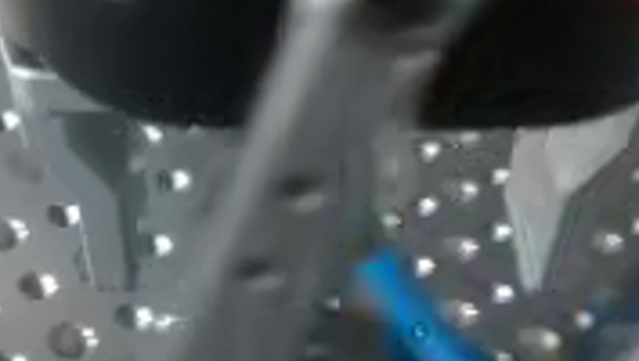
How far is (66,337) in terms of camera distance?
21.0 cm

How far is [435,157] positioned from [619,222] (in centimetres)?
5.2

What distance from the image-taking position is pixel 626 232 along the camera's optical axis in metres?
0.292

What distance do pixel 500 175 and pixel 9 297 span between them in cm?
13.5

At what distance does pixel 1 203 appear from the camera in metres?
0.225

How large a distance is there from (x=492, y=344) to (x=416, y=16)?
21.1cm

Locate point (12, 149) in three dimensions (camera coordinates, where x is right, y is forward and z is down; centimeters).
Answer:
(-6.7, 23.5, -0.7)

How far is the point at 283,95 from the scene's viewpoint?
1.89 inches

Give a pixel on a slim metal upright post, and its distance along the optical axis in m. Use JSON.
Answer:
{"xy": [294, 214], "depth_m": 0.052}

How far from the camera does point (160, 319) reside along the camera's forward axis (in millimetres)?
219

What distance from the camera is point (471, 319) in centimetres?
25.1

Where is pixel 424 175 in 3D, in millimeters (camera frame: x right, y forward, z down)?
(26, 278, -1)

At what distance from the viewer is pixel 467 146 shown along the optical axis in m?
0.291

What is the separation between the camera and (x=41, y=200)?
0.229 metres

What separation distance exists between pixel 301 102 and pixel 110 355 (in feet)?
0.563
